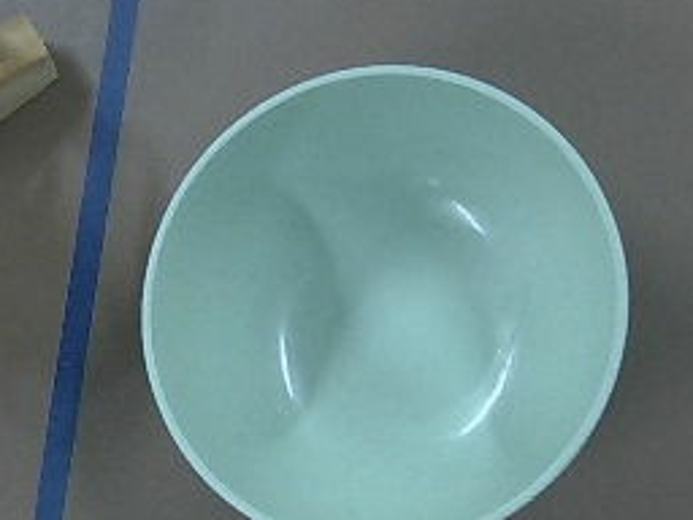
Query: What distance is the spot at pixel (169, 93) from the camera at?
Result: roughly 429 millimeters
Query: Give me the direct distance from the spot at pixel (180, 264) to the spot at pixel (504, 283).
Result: roughly 97 millimeters
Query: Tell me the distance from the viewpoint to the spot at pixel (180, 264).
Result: roughly 361 millimeters
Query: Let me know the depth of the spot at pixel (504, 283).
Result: roughly 378 millimeters
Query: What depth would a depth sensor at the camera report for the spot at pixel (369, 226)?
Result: roughly 390 millimeters
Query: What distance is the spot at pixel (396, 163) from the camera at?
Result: roughly 379 millimeters
